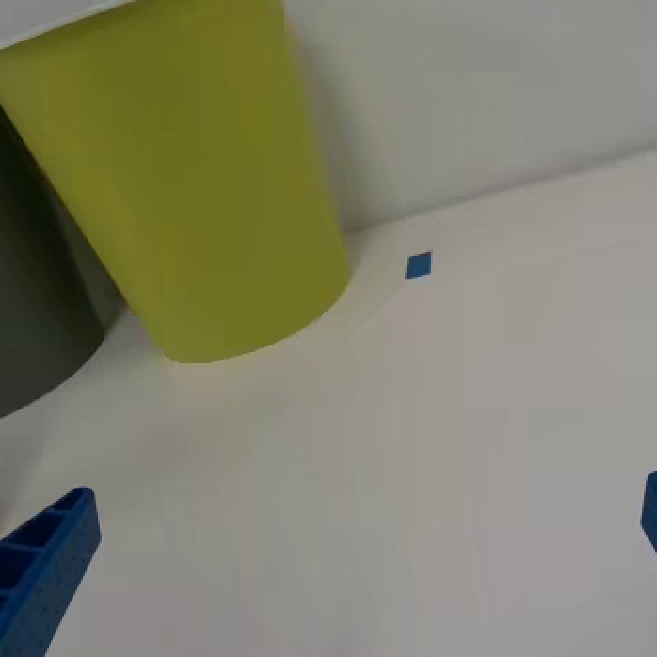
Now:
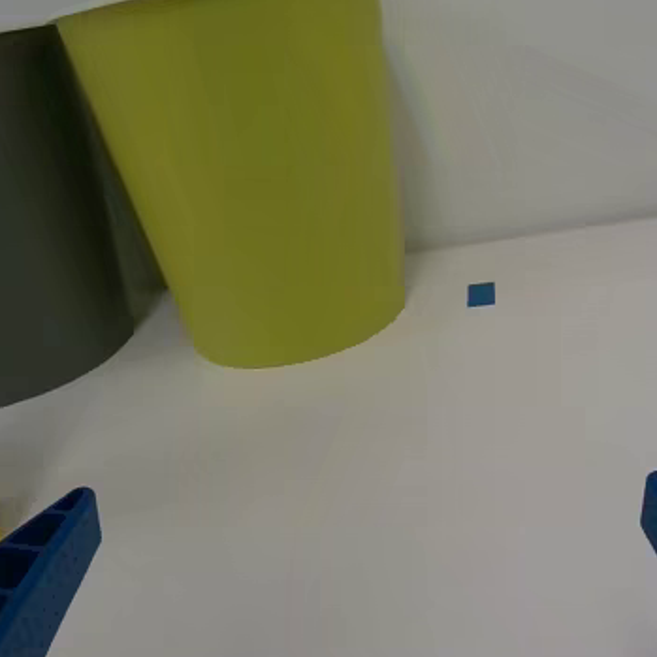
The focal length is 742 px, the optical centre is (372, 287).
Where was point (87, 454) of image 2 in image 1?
[60, 461]
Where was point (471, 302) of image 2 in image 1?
[409, 273]
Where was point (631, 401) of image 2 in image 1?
[547, 353]
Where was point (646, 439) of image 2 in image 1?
[557, 387]
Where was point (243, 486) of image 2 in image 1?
[198, 473]
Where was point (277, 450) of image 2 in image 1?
[229, 437]
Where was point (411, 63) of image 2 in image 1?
[331, 50]
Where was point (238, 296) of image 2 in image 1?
[184, 297]
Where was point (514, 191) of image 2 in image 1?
[449, 160]
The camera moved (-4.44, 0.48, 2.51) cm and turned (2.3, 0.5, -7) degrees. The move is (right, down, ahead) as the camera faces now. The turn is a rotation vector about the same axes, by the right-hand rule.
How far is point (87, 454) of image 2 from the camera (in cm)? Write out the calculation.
Match in image 1: (60, 461)
Lens distortion: small
Corrected for the turn = (60, 461) rotated by (-2.3, -0.5, 7) degrees = (28, 453)
Parallax in x = 28 − 87 = -59 px
Pixels from centre = 28 − 372 = -344 px
Depth = (focal length × move right − pixels from centre × move ahead) ÷ parallax = (742 × (-4.44) − (-344) × 2.51) ÷ (-59) = (-3294.48 − (-863.44)) ÷ (-59) = -2431.04 ÷ (-59) = 41.2 cm
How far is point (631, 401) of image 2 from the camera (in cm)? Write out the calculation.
Match in image 1: (547, 353)
Lens distortion: small
Corrected for the turn = (547, 353) rotated by (-2.3, -0.5, 7) degrees = (530, 403)
Parallax in x = 530 − 631 = -101 px
Pixels from centre = 530 − 372 = 158 px
Depth = (focal length × move right − pixels from centre × move ahead) ÷ parallax = (742 × (-4.44) − 158 × 2.51) ÷ (-101) = (-3294.48 − 396.58) ÷ (-101) = -3691.06 ÷ (-101) = 36.5 cm
